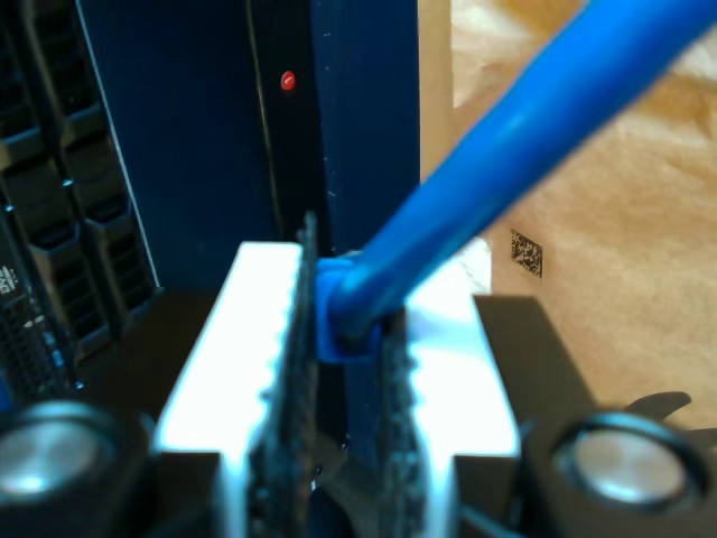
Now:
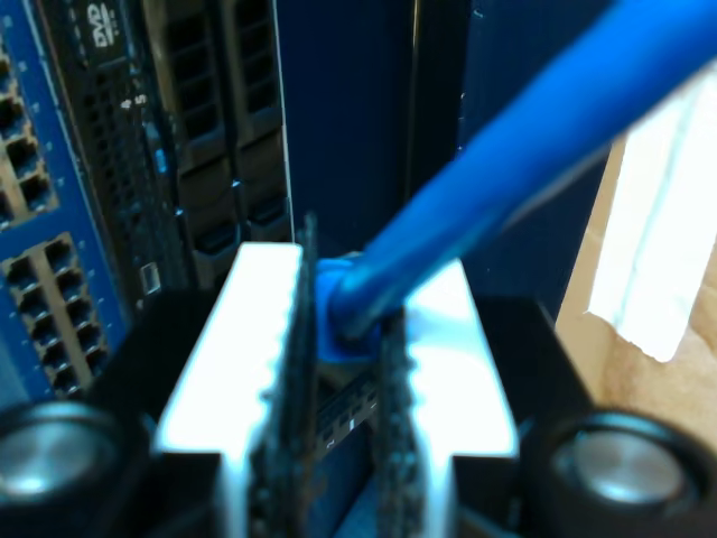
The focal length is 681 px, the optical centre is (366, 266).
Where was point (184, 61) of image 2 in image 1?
[69, 289]
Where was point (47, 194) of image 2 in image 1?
out of view
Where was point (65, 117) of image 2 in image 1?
out of view
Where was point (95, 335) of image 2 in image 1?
hidden
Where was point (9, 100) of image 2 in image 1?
out of view
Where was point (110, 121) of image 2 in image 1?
[16, 338]
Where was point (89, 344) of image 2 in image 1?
hidden
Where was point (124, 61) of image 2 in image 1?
[23, 297]
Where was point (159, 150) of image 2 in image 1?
[57, 350]
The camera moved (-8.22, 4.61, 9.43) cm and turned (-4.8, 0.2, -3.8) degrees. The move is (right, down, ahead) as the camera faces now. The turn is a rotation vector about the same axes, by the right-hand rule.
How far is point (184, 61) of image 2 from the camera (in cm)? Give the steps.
Same point in image 1: (69, 289)
Lens distortion: small
Corrected for the turn = (69, 289) rotated by (4.8, -0.2, 3.8) degrees = (67, 212)
Disparity in y = 212 - 61 = 151 px
Pixels from centre = 212 - 266 = -54 px
Depth = (focal length × move down - pixels from centre × move ahead) / disparity = (681 × 4.61 - (-54) × 9.43) / 151 = (3139.41 - (-509.22)) / 151 = 3648.63 / 151 = 24.2 cm
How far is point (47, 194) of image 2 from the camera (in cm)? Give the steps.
Same point in image 1: out of view, so can't triangulate
Depth ≈ 24.2 cm
